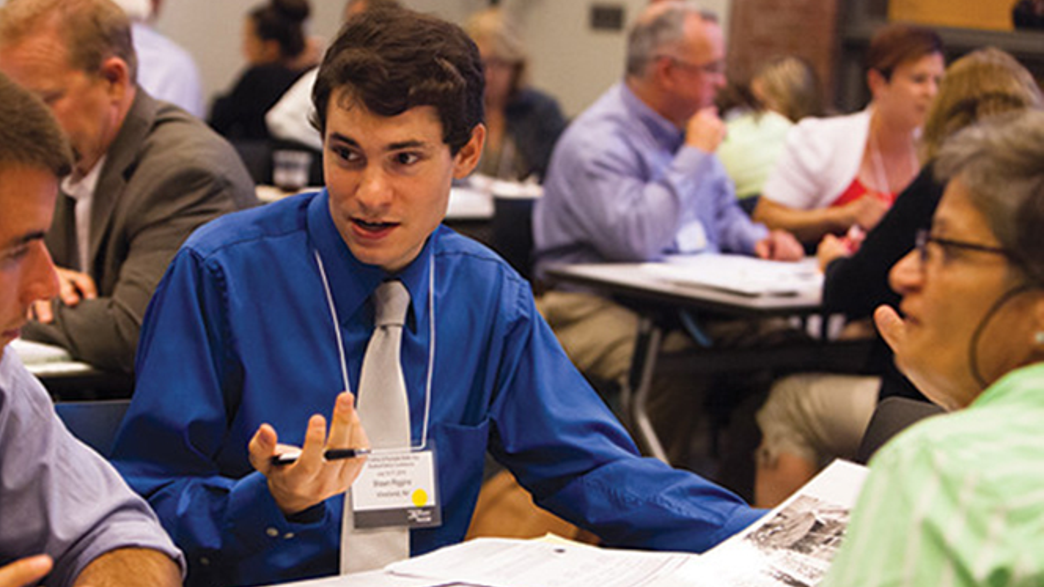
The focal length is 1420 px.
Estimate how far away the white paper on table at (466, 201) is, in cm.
584.8
